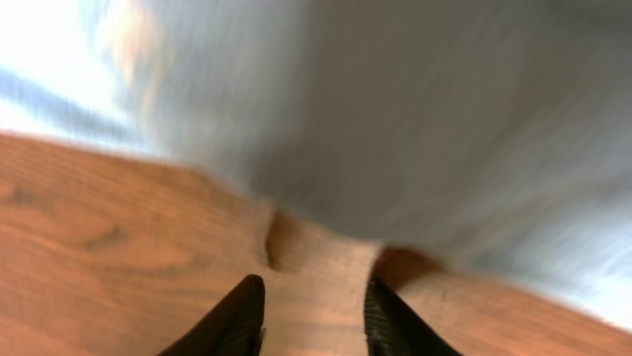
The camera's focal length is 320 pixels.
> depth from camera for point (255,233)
0.095 metres
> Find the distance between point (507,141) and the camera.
0.064 metres
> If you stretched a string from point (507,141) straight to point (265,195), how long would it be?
0.058 metres
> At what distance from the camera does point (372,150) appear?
0.072 metres
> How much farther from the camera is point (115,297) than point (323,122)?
0.067 metres
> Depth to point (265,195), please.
0.086 metres
